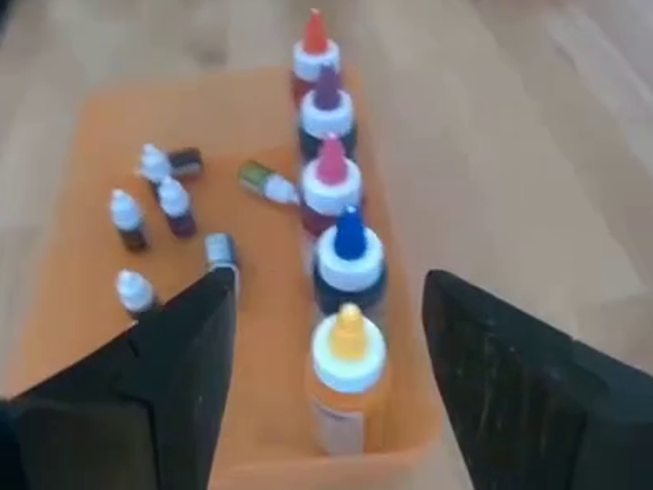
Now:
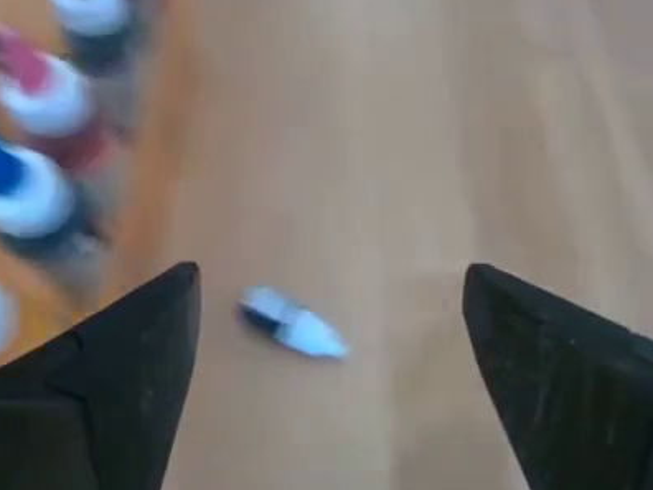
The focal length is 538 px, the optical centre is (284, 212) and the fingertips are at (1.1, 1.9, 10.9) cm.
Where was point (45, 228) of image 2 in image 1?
[374, 282]
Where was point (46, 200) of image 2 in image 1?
[376, 260]
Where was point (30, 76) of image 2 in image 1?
[337, 170]
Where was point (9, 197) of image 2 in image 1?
[354, 258]
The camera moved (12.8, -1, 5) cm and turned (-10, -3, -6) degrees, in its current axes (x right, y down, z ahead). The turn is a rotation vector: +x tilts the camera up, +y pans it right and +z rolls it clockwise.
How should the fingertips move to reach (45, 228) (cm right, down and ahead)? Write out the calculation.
In image 1: (374, 282)
Lens distortion: small
With the camera's turn undone = (374, 282) rotated by (10, 3, 6) degrees = (399, 199)
Disparity in x = 399 − 45 = 354 px
Pixels from centre = 399 − 284 = 115 px
Depth = (focal length × move right − pixels from centre × move ahead) / disparity = (538 × 12.8 − 115 × 5) / 354 = (6886.4 − 575) / 354 = 6311.4 / 354 = 17.8 cm
Right of the camera = (x − centre x) × depth / focal length = (45 − 284) × 17.8 / 538 = -7.9 cm
Down from the camera = (y − centre y) × depth / focal length = (228 − 212) × 17.8 / 538 = 0.5 cm
Offset = (right, down, depth) − fingertips = (-7.9, 0.5, 17.8) − (1.1, 1.9, 10.9) = (-9.0, -1.4, 6.9) cm
Would the fingertips close on that exact spot? no
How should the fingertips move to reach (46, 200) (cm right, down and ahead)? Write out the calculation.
In image 1: (376, 260)
Lens distortion: small
With the camera's turn undone = (376, 260) rotated by (10, 3, 6) degrees = (404, 177)
Disparity in x = 404 − 46 = 358 px
Pixels from centre = 404 − 284 = 120 px
Depth = (focal length × move right − pixels from centre × move ahead) / disparity = (538 × 12.8 − 120 × 5) / 358 = (6886.4 − 600) / 358 = 6286.4 / 358 = 17.6 cm
Right of the camera = (x − centre x) × depth / focal length = (46 − 284) × 17.6 / 538 = -7.8 cm
Down from the camera = (y − centre y) × depth / focal length = (200 − 212) × 17.6 / 538 = -0.4 cm
Offset = (right, down, depth) − fingertips = (-7.8, -0.4, 17.6) − (1.1, 1.9, 10.9) = (-8.9, -2.3, 6.7) cm
Would the fingertips close on that exact spot? no
